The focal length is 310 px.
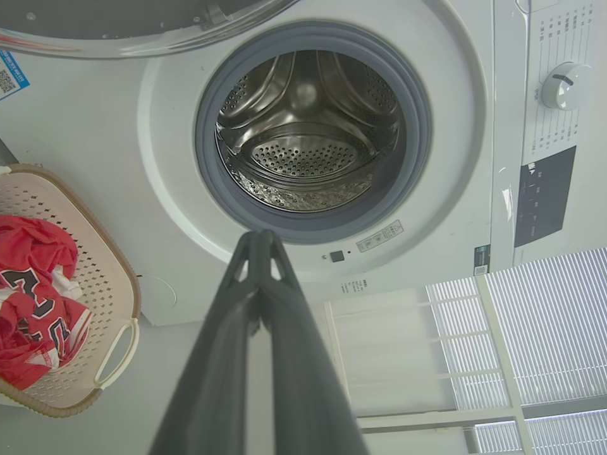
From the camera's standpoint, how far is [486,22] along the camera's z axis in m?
0.351

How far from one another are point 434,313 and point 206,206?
1.496 m

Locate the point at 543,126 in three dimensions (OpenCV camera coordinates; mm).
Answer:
(328, -139, 439)

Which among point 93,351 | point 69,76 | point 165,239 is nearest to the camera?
point 69,76

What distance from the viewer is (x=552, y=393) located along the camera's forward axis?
4.855ft

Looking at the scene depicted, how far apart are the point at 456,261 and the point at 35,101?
0.715m

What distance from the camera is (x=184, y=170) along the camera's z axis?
481 mm

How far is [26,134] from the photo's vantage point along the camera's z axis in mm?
428

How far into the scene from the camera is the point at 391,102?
0.426m

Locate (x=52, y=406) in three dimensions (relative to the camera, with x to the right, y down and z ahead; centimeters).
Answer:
(-31.4, 22.7, 35.4)

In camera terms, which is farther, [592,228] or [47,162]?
[592,228]

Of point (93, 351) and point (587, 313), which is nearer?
point (93, 351)

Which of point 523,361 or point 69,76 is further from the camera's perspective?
point 523,361

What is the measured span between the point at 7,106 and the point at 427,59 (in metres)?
0.598

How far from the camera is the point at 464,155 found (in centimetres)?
45.9

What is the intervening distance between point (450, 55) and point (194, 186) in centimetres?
40.5

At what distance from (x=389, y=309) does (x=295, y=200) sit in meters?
1.376

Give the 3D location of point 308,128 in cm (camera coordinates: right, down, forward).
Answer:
(0.7, -15.2, 47.5)

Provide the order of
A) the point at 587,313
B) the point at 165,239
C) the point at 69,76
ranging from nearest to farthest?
the point at 69,76
the point at 165,239
the point at 587,313

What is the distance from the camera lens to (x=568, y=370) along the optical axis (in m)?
1.483

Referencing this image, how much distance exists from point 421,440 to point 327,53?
5.925 ft

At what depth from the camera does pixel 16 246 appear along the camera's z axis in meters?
0.381

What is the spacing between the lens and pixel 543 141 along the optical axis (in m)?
0.452
